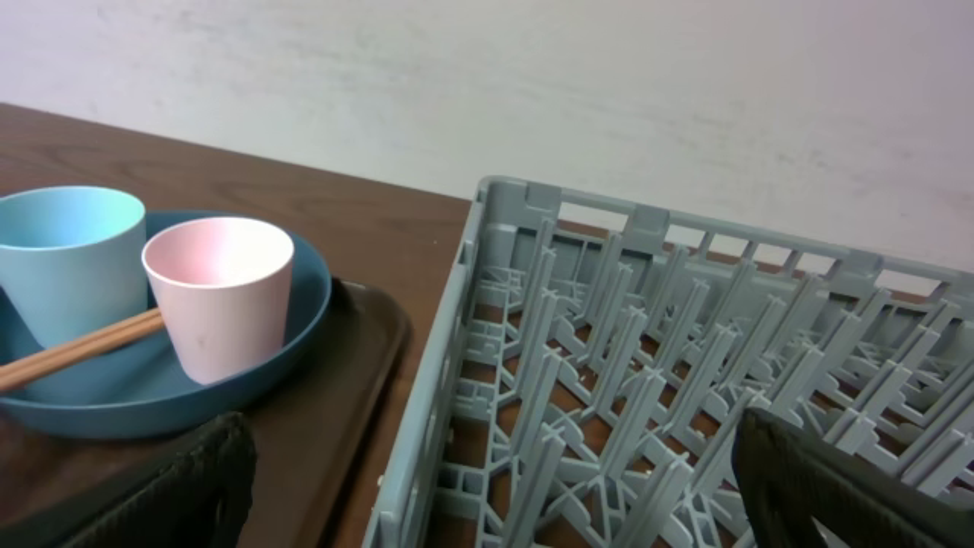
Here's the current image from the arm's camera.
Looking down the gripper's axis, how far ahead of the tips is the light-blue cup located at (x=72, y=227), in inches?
8.2 in
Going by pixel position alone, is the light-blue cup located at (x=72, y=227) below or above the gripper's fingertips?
above
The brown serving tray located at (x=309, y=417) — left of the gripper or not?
yep
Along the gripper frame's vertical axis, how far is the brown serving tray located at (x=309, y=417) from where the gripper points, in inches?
down 5.1 in
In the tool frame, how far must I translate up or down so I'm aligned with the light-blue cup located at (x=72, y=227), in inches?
down 1.1 in
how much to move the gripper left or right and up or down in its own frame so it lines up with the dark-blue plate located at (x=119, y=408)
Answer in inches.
left 6.6 in; down 3.2 in
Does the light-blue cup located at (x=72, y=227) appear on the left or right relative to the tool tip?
left
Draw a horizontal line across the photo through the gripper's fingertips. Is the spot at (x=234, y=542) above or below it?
below
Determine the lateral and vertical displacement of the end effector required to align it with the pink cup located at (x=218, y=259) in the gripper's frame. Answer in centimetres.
left 16.6 cm; down 4.9 cm
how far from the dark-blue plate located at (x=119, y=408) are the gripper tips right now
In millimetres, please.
215 mm
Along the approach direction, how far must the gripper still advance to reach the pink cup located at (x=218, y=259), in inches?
8.2 in
